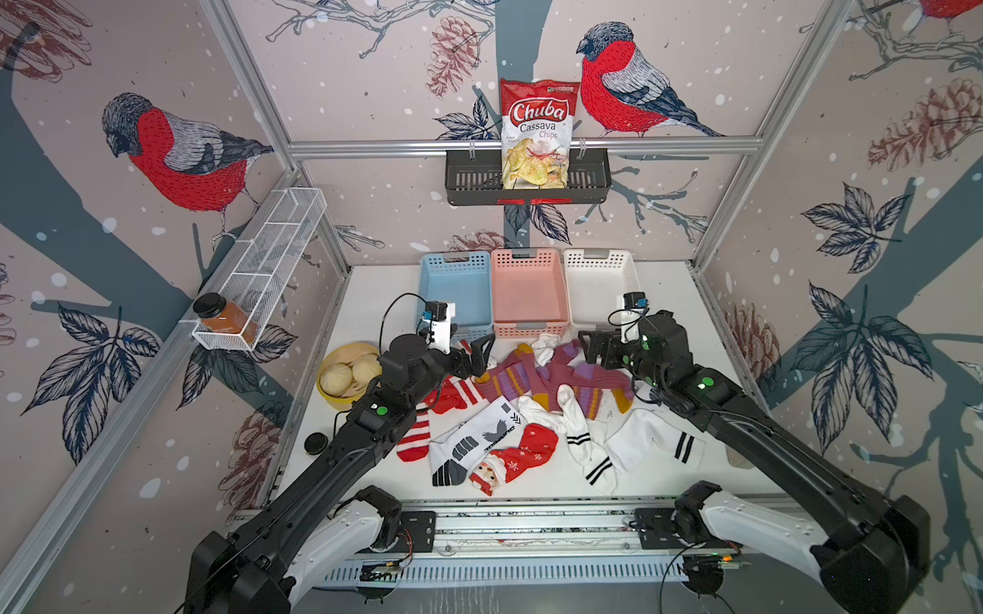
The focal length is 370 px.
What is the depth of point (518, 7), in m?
0.76
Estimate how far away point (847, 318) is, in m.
0.74
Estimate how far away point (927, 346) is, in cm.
60.6
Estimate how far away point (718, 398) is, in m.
0.52
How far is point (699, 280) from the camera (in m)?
1.23
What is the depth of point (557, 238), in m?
1.23
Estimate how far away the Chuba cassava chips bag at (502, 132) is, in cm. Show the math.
Endpoints: (501, 78), (503, 187)
True span ≈ 24.4 cm
Span in the image = √((503 - 501)² + (187 - 78)²) = 109 px
Distance = focal length · true span / span in the image = 370 · 24.4 / 109 = 82.8 cm
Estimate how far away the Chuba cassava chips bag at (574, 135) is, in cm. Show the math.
Endpoints: (567, 188), (580, 82)
True span ≈ 23.8 cm
Span in the image = √((580 - 567)² + (188 - 82)²) = 107 px
Distance = focal length · true span / span in the image = 370 · 23.8 / 107 = 82.3 cm
